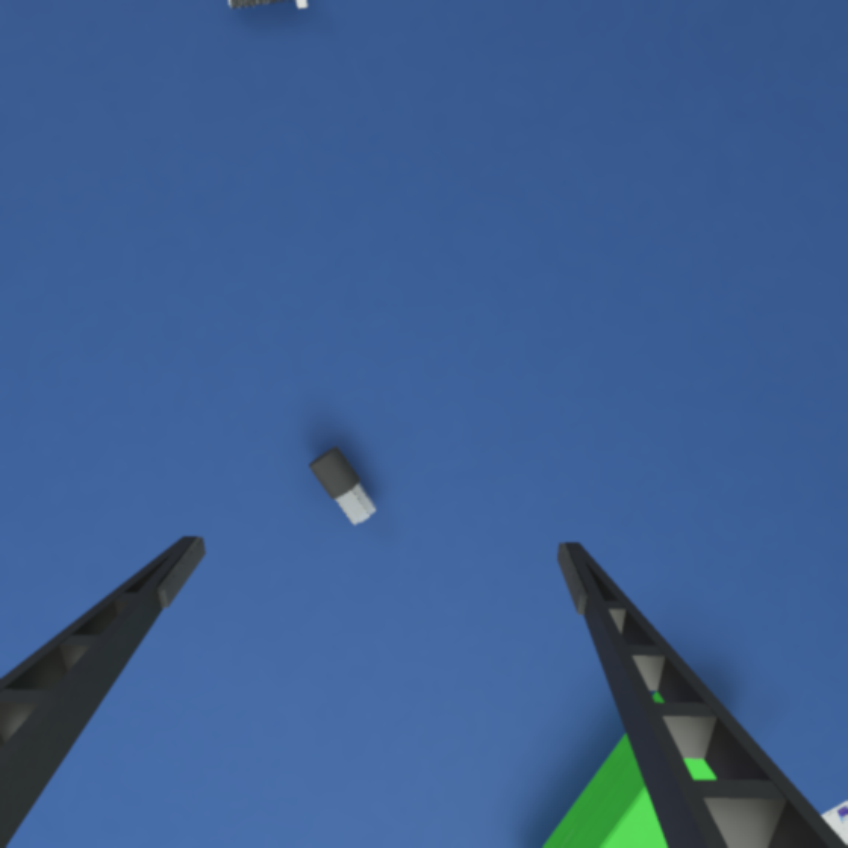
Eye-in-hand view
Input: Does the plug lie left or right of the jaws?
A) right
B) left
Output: B
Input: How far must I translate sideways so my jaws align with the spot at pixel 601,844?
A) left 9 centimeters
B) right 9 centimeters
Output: B
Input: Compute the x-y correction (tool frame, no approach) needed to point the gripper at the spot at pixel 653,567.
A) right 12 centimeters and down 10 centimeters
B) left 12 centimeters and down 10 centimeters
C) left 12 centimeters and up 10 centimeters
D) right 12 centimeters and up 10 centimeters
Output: A
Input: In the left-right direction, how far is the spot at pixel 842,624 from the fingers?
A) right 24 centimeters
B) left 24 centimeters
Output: A
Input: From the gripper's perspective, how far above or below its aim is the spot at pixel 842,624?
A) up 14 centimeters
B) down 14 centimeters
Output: B
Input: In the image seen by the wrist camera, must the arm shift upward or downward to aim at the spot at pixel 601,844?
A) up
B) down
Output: B
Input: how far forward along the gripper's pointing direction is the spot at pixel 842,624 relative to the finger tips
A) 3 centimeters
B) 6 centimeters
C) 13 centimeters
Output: C
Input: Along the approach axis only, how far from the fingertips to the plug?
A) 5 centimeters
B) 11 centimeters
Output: B
